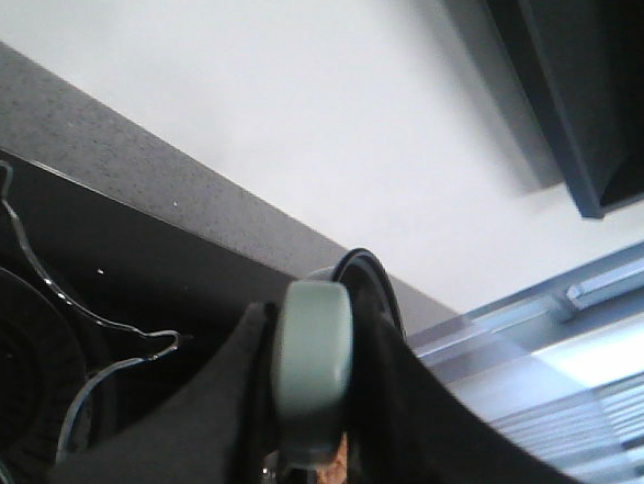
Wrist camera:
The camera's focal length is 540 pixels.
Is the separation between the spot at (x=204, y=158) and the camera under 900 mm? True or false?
true
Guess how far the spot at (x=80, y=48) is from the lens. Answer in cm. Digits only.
41.3
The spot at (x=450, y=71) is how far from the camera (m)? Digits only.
0.518
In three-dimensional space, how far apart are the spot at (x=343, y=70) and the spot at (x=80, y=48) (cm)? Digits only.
21.9
